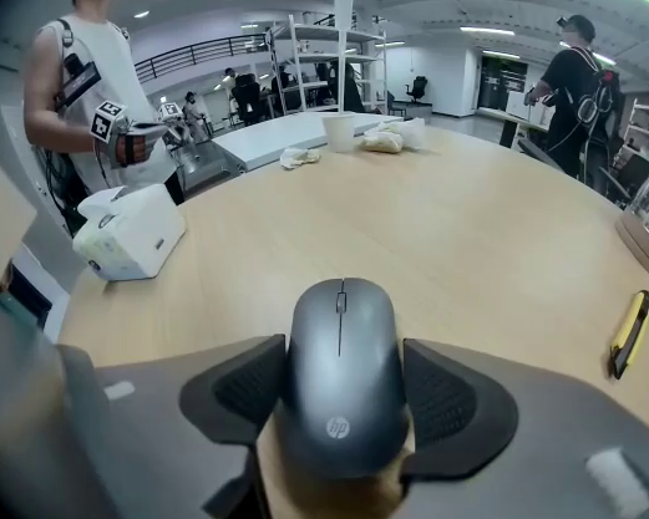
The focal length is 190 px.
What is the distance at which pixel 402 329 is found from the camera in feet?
0.363

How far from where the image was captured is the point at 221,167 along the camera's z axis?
2.450m

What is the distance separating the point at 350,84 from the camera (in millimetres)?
1034

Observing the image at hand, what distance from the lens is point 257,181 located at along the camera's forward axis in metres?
0.309

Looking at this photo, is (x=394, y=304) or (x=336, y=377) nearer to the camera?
(x=336, y=377)

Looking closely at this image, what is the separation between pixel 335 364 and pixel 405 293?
2.86 inches

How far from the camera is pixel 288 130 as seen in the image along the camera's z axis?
1.943 ft

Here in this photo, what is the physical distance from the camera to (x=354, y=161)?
0.304 metres

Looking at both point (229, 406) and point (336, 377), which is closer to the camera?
point (229, 406)

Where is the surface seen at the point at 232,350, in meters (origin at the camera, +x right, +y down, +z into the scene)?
(-0.039, 0.038, 0.073)

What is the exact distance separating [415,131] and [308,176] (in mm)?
223

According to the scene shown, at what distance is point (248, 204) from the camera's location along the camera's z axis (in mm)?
253

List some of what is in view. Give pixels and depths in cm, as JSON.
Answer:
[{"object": "computer mouse", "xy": [343, 365], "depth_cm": 8.3}]

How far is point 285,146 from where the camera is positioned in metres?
0.425

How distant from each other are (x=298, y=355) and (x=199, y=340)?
9.0cm

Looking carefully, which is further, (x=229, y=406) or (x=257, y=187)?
(x=257, y=187)

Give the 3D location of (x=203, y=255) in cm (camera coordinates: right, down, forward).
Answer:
(-13.4, -0.3, 19.4)

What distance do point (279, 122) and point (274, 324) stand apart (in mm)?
1018
